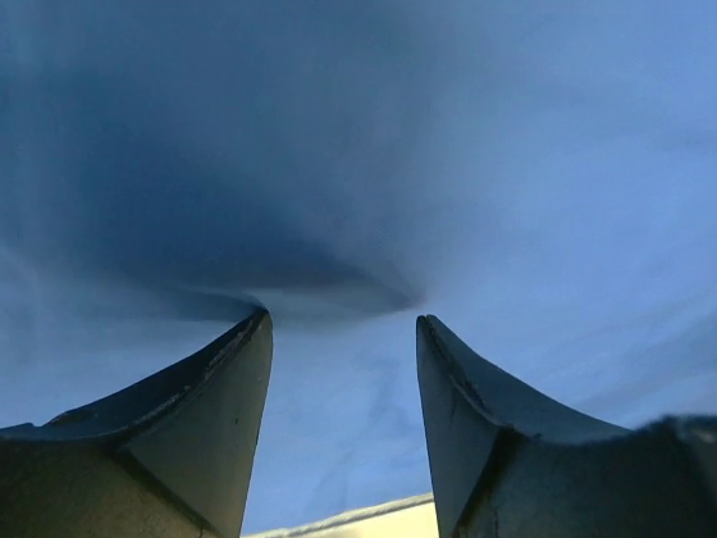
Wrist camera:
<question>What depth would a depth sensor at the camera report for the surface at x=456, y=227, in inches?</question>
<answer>5.7</answer>
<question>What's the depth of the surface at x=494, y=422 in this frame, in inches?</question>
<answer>2.8</answer>
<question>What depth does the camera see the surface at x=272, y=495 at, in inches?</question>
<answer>11.5</answer>
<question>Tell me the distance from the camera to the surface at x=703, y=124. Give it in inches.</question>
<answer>5.6</answer>
